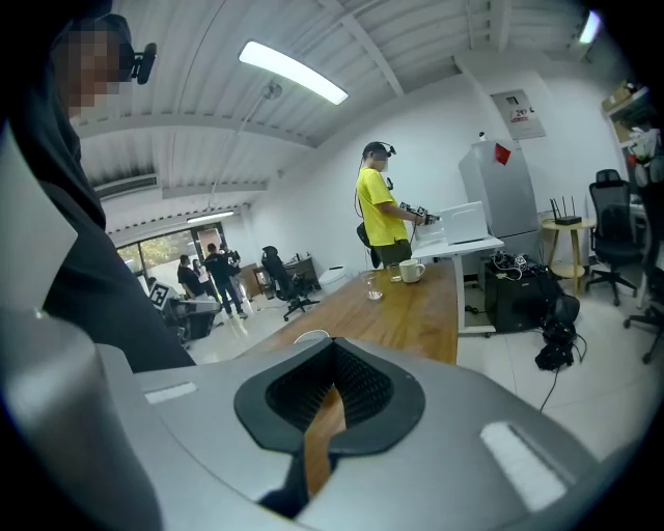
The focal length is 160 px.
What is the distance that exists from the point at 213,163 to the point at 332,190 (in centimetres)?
220.0

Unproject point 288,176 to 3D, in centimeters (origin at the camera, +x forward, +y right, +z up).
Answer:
(310.1, -103.2, 185.6)

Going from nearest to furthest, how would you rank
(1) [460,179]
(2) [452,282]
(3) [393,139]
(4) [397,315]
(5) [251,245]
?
(4) [397,315] < (2) [452,282] < (1) [460,179] < (3) [393,139] < (5) [251,245]

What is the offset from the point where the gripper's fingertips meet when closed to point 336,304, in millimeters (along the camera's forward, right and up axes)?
(596, 9, -143)

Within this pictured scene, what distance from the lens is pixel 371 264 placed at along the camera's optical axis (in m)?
2.50

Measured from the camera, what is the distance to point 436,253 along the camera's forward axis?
923 mm

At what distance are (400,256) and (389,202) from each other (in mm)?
419

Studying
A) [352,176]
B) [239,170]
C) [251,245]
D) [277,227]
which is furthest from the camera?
[251,245]

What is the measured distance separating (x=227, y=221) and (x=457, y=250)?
554.1cm

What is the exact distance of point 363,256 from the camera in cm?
256.2

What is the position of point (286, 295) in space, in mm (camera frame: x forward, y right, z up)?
(2198, -719, -488)

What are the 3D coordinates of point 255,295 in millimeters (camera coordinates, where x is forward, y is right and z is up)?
(4455, -2476, -1029)

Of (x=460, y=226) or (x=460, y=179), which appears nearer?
(x=460, y=226)

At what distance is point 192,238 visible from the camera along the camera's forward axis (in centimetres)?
363.4

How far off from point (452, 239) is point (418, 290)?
0.68m

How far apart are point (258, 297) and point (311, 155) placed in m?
3.89

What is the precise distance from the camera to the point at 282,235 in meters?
3.76

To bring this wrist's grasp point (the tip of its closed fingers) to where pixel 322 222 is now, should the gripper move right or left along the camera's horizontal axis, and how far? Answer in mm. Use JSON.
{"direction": "left", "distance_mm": 257}

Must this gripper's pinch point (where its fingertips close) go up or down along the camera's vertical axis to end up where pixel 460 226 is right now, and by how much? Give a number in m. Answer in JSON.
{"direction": "up", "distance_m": 0.293}

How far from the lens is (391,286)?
27.68 inches

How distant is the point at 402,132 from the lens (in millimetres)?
1620

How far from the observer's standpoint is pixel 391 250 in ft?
3.83

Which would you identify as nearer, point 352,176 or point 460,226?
point 460,226

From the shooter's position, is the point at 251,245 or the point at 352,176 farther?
the point at 251,245

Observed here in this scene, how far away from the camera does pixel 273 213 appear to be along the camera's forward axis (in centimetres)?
376.2

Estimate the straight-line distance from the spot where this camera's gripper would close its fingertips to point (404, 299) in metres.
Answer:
0.53

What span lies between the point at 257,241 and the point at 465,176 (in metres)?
5.16
